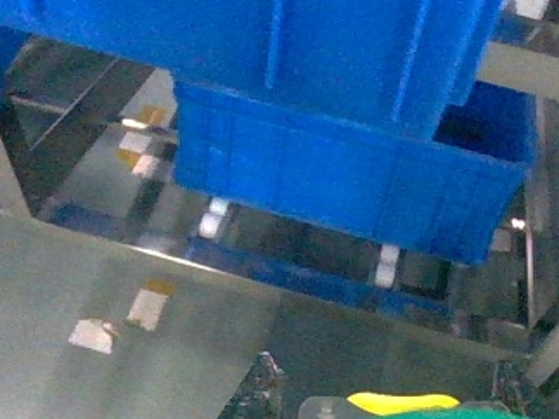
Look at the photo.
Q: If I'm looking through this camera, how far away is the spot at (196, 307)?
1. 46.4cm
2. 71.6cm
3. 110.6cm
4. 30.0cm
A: 3
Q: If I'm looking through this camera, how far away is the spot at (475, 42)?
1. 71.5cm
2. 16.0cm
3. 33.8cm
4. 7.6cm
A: 3
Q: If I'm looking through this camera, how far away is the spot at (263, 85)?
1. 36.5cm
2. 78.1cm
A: 1
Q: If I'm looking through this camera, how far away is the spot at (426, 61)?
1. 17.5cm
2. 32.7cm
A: 2
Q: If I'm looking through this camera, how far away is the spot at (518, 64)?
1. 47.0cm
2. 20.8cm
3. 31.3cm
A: 1
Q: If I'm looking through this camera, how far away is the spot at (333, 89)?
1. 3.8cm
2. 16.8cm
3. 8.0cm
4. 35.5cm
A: 4
